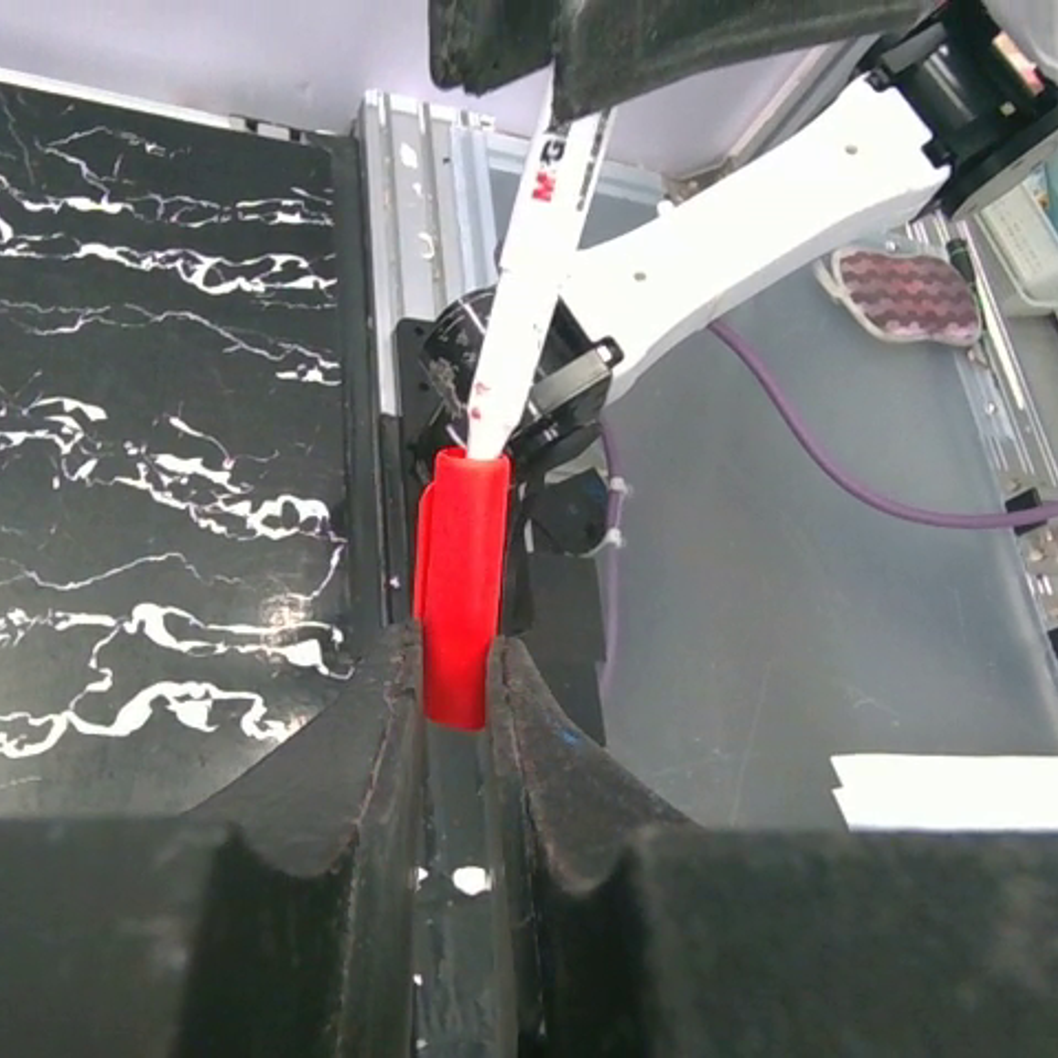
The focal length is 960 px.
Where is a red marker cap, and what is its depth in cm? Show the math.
Position in the image: (468, 494)
Opposite edges: (444, 722), (468, 459)
Apparent size = √((468 − 444)² + (722 − 459)²) = 264 px
True size ≈ 3.9 cm
Distance = focal length × true size ÷ apparent size = 960 × 3.9 ÷ 264 = 14.2 cm
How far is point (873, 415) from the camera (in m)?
0.727
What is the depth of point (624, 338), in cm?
43.8
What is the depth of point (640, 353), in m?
0.437
